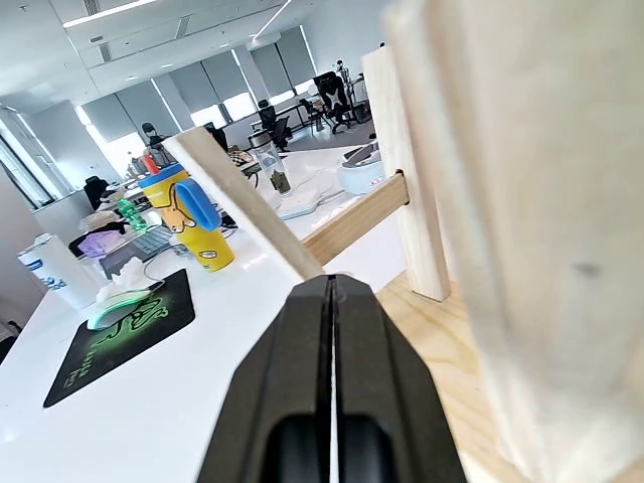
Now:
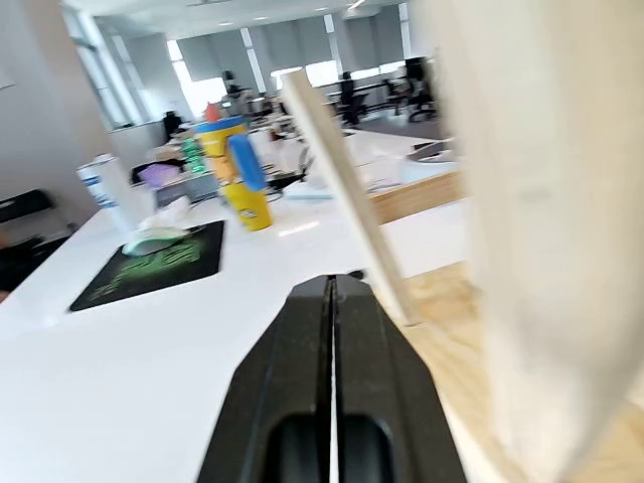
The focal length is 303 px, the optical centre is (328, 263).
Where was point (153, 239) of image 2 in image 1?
[115, 308]
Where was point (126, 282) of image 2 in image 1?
[99, 358]
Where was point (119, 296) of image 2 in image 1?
[96, 374]
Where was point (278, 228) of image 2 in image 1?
[241, 262]
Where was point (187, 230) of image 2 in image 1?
[148, 289]
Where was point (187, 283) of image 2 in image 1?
[165, 339]
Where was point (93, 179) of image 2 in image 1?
[36, 263]
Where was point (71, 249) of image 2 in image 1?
[28, 342]
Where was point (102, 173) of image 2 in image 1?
[44, 254]
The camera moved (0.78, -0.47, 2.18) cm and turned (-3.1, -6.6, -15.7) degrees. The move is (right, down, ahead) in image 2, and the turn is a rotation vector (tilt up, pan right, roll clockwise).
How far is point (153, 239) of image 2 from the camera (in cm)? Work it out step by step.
Same point in image 1: (115, 308)
Lens distortion: small
Without the rotation = (115, 308) rotated by (3.1, 6.6, 15.7) degrees = (162, 239)
Disparity in x = 162 − 153 = 9 px, too small to triangulate
Depth by eye ≈ 62.4 cm
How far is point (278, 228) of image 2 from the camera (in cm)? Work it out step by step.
Same point in image 1: (241, 262)
Lens distortion: small
Without the rotation = (241, 262) rotated by (3.1, 6.6, 15.7) degrees = (283, 228)
Disparity in x = 283 − 278 = 5 px, too small to triangulate
Depth by eye ≈ 61.9 cm
